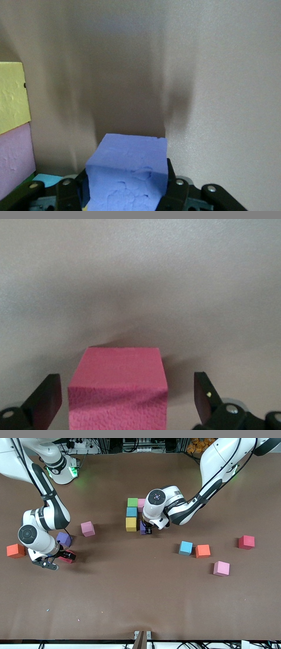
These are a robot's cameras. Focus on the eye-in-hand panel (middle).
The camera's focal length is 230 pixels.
how much distance between gripper fingers and the pebbled red cube @ (119, 386)
Measure in cm. Roughly is fine. Leave out the unit.
Answer: 3
